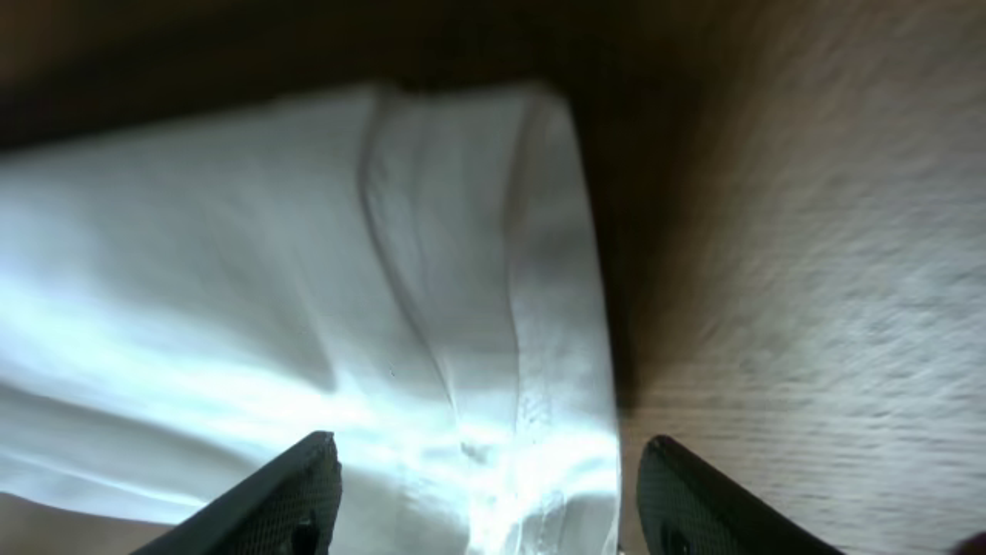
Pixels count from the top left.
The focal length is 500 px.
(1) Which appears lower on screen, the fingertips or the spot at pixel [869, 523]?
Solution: the spot at pixel [869, 523]
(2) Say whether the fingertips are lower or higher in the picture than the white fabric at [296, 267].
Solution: lower
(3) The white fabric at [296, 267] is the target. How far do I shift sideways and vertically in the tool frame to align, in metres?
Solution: 0.042 m left, then 0.027 m up
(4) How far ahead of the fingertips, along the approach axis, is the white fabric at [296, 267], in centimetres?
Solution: 2.8 cm
